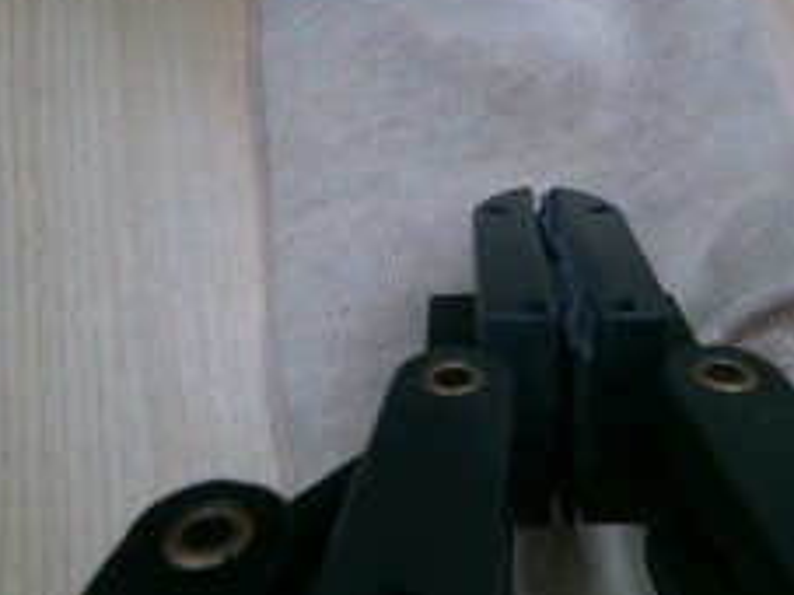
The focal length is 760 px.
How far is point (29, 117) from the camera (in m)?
0.132
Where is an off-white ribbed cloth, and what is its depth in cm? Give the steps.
Position in the image: (515, 43)
Edges: (270, 154), (765, 45)
Size in the image = √((765 - 270)² + (154 - 45)²) = 507 px
Real size ≈ 8.0 cm
Depth = focal length · real size / size in the image = 760 · 8.0 / 507 = 12.0 cm
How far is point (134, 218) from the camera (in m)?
0.123
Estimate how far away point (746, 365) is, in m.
0.067
